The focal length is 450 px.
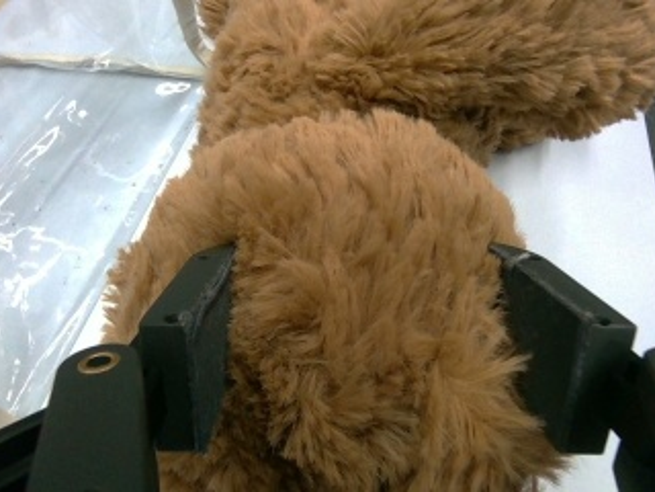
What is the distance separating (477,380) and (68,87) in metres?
0.340

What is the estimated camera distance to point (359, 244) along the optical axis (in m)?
0.094

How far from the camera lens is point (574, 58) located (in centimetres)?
17.4

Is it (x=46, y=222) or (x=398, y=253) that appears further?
(x=46, y=222)

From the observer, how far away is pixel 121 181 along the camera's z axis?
10.27 inches

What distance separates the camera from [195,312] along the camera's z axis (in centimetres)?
7.2

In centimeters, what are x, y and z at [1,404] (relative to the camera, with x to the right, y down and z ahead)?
(-14.4, 7.0, 19.3)

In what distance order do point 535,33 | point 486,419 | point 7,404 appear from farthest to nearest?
point 7,404, point 535,33, point 486,419

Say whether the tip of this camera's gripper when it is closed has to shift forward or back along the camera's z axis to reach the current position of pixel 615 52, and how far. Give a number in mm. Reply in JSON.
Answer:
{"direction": "forward", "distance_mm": 63}

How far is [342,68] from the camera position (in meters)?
0.181

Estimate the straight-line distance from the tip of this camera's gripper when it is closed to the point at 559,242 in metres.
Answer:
0.154

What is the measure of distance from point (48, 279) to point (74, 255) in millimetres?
18

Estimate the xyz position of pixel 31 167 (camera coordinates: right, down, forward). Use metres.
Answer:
(-0.184, -0.049, 0.272)

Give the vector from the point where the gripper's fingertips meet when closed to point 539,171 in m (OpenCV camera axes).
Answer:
(0.110, -0.049, 0.135)

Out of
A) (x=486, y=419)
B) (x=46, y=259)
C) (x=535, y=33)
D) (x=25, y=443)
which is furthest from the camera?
(x=46, y=259)

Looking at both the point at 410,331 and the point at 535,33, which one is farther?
the point at 535,33

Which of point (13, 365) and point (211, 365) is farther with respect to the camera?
point (13, 365)

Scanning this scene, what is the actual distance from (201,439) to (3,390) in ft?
0.589

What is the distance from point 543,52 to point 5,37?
0.395m

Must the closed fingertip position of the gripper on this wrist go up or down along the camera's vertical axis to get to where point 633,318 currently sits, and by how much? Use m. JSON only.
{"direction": "down", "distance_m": 0.025}

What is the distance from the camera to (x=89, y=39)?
1.115 feet

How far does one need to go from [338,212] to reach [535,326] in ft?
0.146

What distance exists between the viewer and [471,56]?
0.559 feet

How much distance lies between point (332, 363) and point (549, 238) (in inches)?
7.03

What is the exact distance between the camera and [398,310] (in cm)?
8.9

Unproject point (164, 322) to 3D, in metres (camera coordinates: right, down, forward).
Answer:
(-0.025, 0.012, 0.068)

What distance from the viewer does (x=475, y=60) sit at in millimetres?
171
